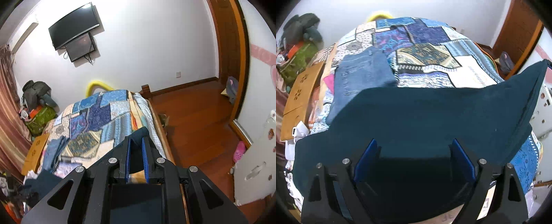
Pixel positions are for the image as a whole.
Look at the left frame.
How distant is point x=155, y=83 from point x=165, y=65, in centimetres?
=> 32.9 centimeters
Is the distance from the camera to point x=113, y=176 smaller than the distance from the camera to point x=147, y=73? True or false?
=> True
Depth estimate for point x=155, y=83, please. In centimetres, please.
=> 159.7 centimeters
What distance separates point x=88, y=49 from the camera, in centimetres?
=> 108.9 centimeters
